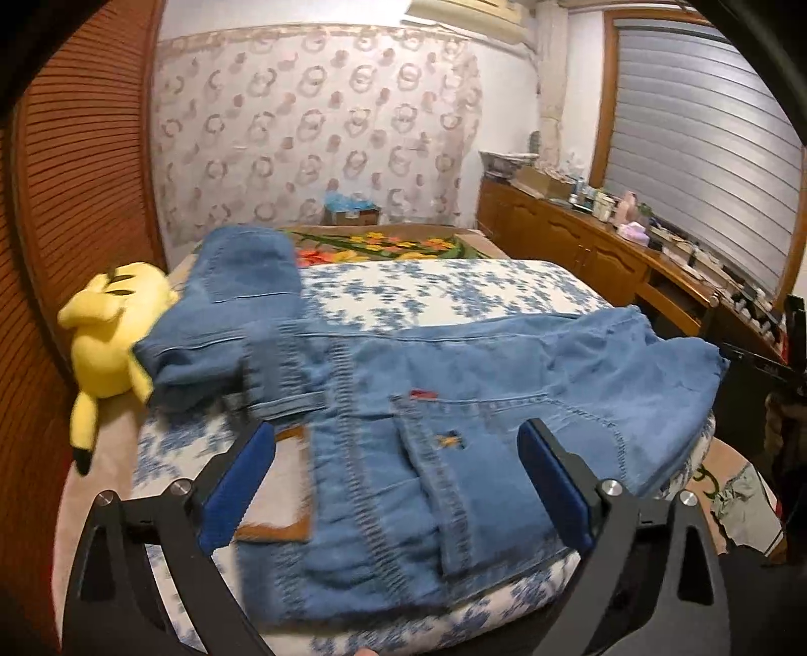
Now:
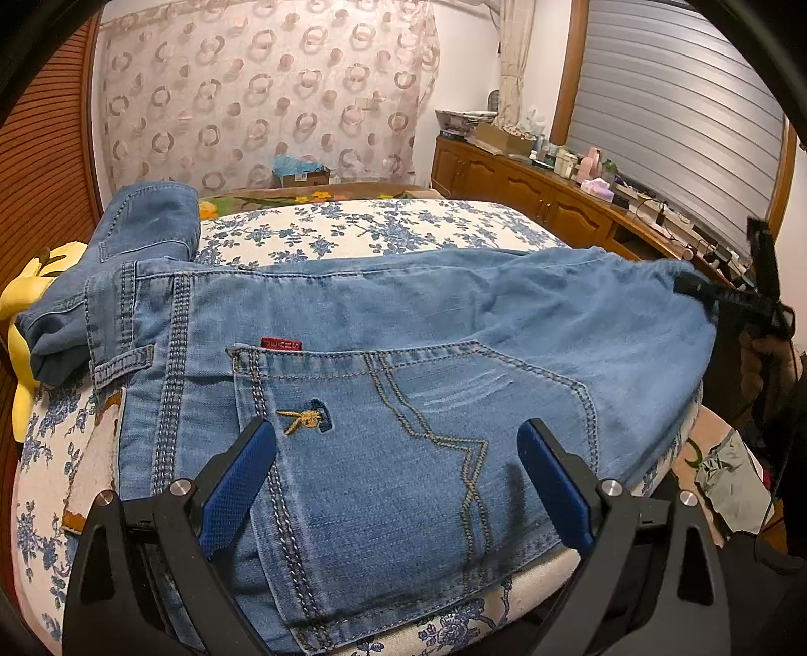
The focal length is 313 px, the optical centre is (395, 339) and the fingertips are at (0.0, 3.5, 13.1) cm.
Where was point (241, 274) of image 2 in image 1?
[382, 338]
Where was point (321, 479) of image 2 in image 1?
[471, 481]
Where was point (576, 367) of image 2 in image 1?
[612, 411]
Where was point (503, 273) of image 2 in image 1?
[561, 338]
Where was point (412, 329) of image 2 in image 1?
[503, 383]
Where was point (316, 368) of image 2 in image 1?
[448, 410]
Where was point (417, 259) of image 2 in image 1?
[499, 326]
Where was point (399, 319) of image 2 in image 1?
[494, 376]
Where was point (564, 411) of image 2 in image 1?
[603, 441]
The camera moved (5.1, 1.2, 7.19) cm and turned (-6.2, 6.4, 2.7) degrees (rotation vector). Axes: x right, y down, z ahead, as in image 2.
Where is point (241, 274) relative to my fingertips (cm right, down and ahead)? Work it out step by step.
Same point in image 1: (382, 338)
Lens distortion: too large to triangulate
Depth ≈ 16.1 cm
Right of the camera ≈ -8.8 cm
Down from the camera ≈ -3.7 cm
Offset = (right, down, depth) - fingertips = (-8.8, -3.7, 16.1) - (0.0, 3.5, 13.1) = (-8.8, -7.2, 3.0) cm
Between the fingers? no
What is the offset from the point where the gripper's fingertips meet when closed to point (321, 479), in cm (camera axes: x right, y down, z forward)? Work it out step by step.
Same point in image 1: (471, 481)
Lens distortion: too large to triangulate
Depth ≈ 10.0 cm
Right of the camera ≈ -2.6 cm
Down from the camera ≈ 4.9 cm
Offset = (right, down, depth) - fingertips = (-2.6, 4.9, 10.0) - (0.0, 3.5, 13.1) = (-2.6, 1.4, -3.1) cm
Between the fingers? maybe
